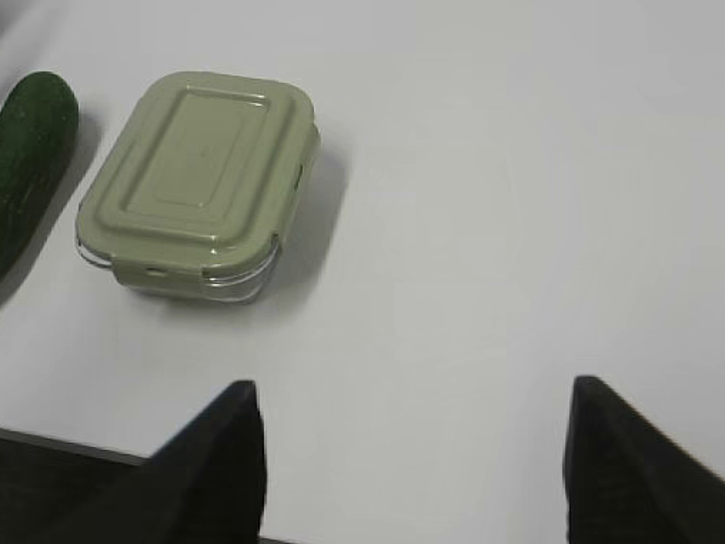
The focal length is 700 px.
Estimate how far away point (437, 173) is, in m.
0.451
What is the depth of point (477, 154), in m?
0.459
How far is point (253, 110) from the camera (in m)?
0.402
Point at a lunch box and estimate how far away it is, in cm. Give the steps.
Position in the image: (199, 180)
Edge pixels: (111, 148), (293, 218)
Apparent span = √((293 - 111)² + (218 - 148)²) = 195 px
Physical span ≈ 10.7 cm
Distance from the camera = focal length · physical span / apparent span = 700 · 10.7 / 195 = 38.4 cm
